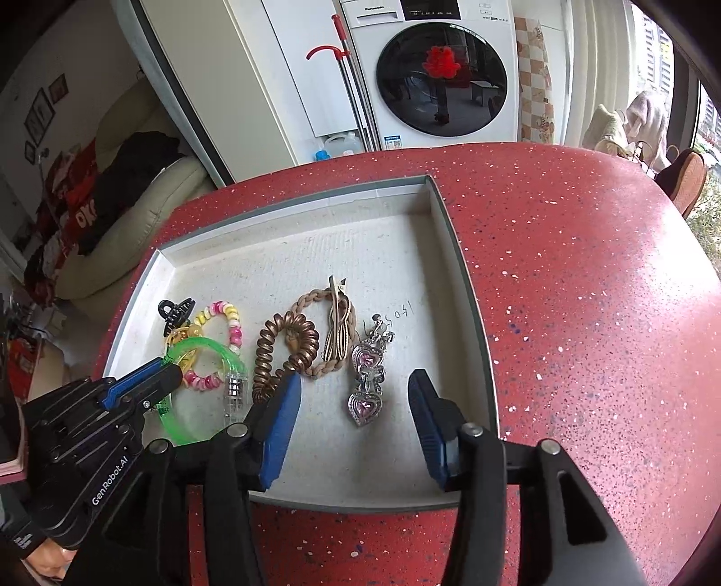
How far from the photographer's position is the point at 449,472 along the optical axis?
64 millimetres

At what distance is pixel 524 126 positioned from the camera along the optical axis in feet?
2.700

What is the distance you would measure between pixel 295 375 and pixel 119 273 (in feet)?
3.491

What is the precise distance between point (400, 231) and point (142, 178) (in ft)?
3.635

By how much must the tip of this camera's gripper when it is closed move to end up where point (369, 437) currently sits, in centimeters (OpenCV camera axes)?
(0.7, 3.1, 0.3)

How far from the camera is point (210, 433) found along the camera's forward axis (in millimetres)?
153

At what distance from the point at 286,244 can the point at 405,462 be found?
193 mm

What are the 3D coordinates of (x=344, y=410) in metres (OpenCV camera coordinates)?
(-0.005, 0.056, 0.143)

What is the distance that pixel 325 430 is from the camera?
140mm

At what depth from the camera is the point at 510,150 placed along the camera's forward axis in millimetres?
248

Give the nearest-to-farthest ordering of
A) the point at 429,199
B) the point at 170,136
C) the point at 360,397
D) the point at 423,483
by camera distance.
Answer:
the point at 423,483, the point at 360,397, the point at 429,199, the point at 170,136

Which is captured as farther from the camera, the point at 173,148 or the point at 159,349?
the point at 173,148

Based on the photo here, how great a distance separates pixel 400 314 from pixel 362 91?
2.752ft

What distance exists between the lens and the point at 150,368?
0.479 ft

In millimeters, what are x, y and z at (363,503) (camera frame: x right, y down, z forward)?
(6, 99, 114)

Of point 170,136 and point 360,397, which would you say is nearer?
point 360,397

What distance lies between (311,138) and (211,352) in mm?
1087

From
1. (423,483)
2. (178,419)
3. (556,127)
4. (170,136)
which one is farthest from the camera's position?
(170,136)

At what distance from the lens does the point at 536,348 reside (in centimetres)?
13.6

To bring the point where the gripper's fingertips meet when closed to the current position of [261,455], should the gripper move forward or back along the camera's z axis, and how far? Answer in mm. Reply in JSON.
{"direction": "back", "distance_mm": 58}

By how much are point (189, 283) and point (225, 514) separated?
25.2 centimetres

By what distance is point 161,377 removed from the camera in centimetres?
14.0

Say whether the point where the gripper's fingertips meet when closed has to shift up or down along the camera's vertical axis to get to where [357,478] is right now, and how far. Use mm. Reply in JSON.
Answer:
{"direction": "down", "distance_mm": 50}

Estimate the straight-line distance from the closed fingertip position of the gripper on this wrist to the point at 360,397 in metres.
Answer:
0.015

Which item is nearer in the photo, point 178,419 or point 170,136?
point 178,419

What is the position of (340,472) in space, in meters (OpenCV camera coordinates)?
(-0.006, 0.086, 0.126)

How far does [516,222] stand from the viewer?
0.189 metres
